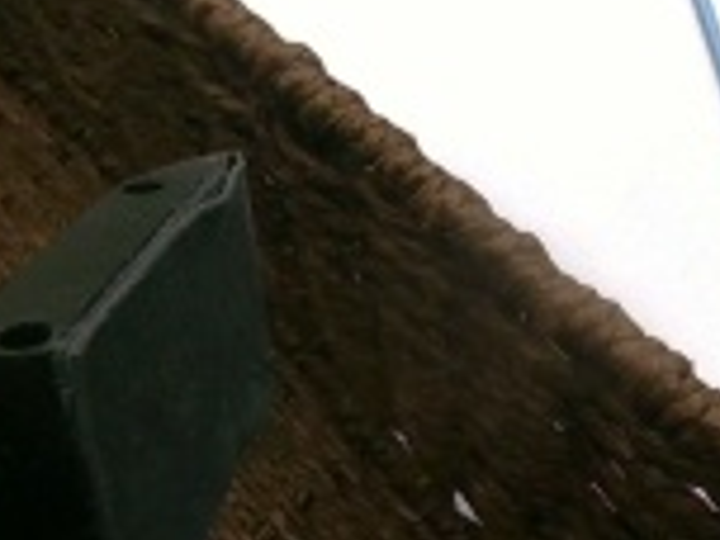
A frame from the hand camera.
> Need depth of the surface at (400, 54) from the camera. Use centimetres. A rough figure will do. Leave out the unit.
34
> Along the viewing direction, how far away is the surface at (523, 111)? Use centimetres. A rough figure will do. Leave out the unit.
32
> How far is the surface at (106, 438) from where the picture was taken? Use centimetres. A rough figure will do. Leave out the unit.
8
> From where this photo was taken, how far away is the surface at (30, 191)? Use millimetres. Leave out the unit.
307
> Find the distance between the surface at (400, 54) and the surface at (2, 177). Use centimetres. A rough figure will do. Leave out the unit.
12
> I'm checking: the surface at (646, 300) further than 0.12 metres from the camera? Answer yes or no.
Yes
